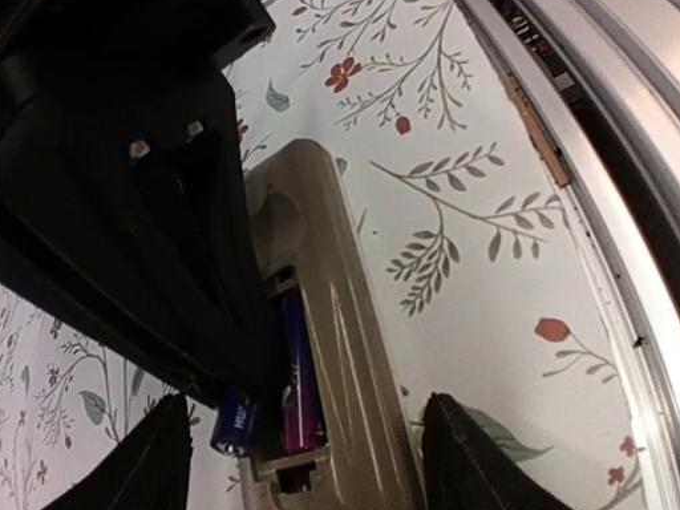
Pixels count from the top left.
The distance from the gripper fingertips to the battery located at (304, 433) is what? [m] 0.007 metres.
